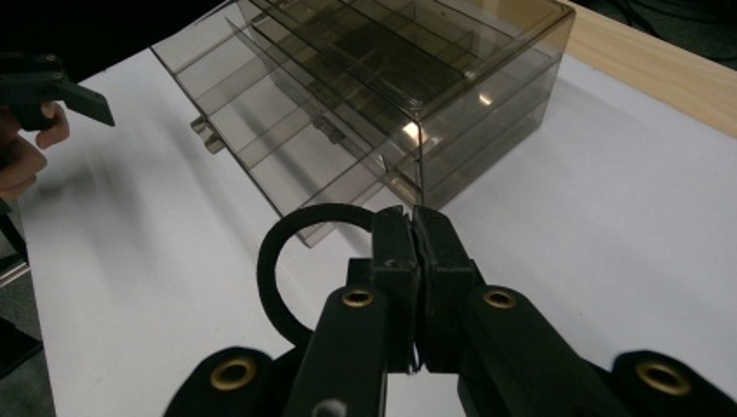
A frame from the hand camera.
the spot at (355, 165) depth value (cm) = 20.4
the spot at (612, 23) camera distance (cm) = 36.6
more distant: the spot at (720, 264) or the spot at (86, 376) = spot at (86, 376)
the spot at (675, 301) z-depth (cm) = 22.7
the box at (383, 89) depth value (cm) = 21.6
